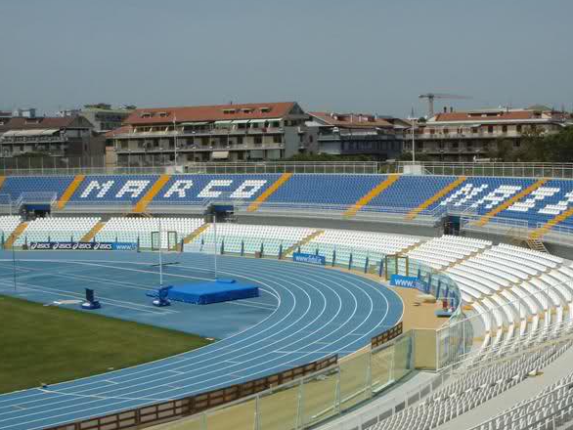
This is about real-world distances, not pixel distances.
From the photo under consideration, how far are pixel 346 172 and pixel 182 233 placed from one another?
1307 cm

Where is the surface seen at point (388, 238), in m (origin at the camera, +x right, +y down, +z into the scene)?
(6.27, 1.47, 53.38)

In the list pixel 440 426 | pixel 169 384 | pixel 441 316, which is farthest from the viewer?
pixel 441 316

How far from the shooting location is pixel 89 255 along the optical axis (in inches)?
2312

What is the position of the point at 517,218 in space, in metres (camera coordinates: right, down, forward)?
(12.85, 0.19, 48.06)

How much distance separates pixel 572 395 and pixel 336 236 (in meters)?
40.2

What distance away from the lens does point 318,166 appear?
218ft

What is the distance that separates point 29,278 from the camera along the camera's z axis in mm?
48995

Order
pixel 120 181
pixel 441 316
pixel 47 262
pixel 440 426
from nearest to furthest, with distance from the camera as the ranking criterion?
pixel 440 426 < pixel 441 316 < pixel 47 262 < pixel 120 181

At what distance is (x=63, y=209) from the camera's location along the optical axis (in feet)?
225

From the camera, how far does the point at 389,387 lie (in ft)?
80.2

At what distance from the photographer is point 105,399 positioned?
25.3 metres

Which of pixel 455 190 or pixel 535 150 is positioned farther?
pixel 535 150

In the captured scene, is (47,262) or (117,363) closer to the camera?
(117,363)

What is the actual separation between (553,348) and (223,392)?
29.3ft

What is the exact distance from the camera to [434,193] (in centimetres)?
5669

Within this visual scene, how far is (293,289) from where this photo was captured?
4363 cm

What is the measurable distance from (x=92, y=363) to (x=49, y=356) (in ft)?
6.73

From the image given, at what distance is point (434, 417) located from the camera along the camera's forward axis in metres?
17.9

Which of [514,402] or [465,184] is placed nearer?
[514,402]

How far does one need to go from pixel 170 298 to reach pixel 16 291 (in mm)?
8635

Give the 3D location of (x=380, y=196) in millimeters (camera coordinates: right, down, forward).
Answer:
(6434, -1233, 59396)

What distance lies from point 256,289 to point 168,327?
7.91m
